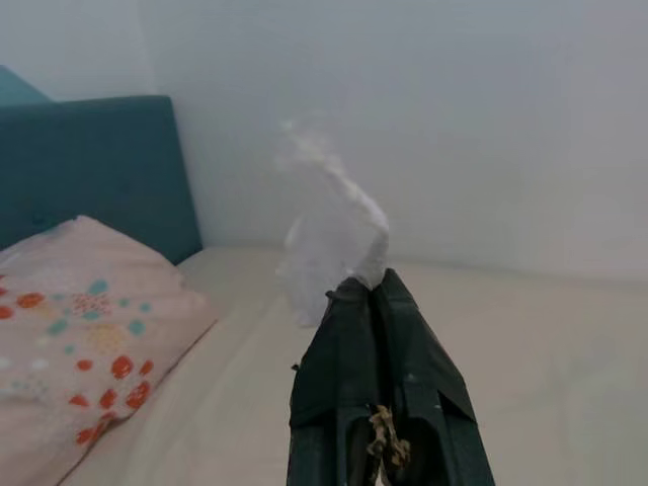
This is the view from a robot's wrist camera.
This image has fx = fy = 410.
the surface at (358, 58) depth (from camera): 32.9 inches
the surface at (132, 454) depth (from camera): 22.4 inches
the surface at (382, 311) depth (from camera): 3.2 inches
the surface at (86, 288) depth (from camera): 26.1 inches
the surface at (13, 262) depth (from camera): 26.8 inches
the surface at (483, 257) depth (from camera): 35.3 inches
